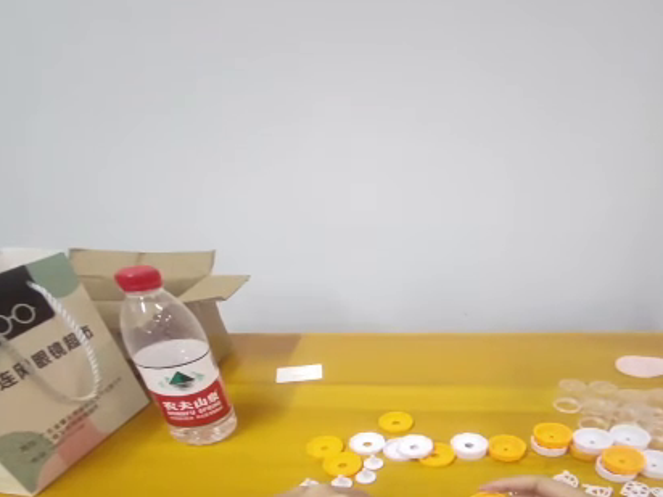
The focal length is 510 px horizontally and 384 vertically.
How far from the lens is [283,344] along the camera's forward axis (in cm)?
69.0

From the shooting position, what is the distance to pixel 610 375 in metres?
0.546

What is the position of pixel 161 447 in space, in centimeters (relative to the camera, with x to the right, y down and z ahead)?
(-17.0, 25.5, 46.8)

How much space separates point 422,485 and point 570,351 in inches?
14.08

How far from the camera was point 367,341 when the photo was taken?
675mm

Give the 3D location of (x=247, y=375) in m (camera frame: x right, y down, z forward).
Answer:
(-0.106, 0.204, 0.608)

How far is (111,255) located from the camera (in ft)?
2.308

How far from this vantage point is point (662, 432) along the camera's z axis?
0.391m

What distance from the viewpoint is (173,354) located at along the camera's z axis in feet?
1.473

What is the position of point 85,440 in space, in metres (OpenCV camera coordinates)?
(-0.239, 0.243, 0.471)

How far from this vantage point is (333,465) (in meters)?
0.405

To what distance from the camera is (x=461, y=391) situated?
52.7cm

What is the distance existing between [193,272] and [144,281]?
232 mm

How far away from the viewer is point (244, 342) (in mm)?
713

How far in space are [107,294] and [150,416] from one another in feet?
0.565

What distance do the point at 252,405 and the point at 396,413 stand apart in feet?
0.534
